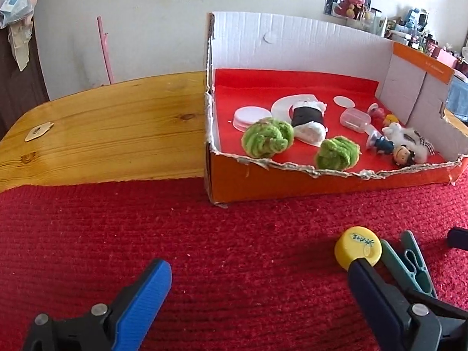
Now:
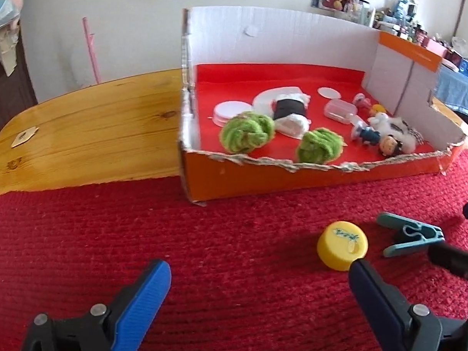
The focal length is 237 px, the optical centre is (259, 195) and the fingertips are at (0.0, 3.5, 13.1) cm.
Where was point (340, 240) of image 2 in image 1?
[356, 245]
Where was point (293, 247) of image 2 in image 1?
[311, 250]
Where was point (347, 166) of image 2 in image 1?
[365, 174]
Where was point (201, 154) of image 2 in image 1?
[229, 157]
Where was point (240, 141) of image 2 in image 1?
[262, 146]
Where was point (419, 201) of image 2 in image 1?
[430, 210]
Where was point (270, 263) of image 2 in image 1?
[290, 264]
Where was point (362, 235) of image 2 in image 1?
[377, 240]
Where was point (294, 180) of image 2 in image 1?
[314, 186]
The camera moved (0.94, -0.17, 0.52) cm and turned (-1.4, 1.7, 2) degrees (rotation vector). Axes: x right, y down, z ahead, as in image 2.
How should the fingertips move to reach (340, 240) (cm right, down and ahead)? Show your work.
Match in image 1: (356, 245)
Lens distortion: small
Without the rotation = (356, 245) rotated by (1.4, -1.7, -2) degrees = (349, 235)
Disparity in x = 349 − 340 = 9 px, too small to triangulate
Depth ≈ 13.7 cm
Right of the camera ≈ 4.9 cm
Down from the camera ≈ 2.8 cm
Offset = (right, down, depth) − fingertips = (4.9, 2.8, 13.7) − (0.0, 3.5, 13.1) = (4.9, -0.7, 0.6) cm
Between the fingers? maybe
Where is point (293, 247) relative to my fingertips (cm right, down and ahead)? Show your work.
Match in image 1: (311, 250)
Lens distortion: too large to triangulate
Depth ≈ 14.6 cm
Right of the camera = (x − centre x) × depth ÷ focal length = (293 − 259) × 14.6 ÷ 237 = 2.1 cm
Down from the camera = (y − centre y) × depth ÷ focal length = (247 − 195) × 14.6 ÷ 237 = 3.2 cm
Offset = (right, down, depth) − fingertips = (2.1, 3.2, 14.6) − (0.0, 3.5, 13.1) = (2.1, -0.3, 1.5) cm
Between the fingers? no
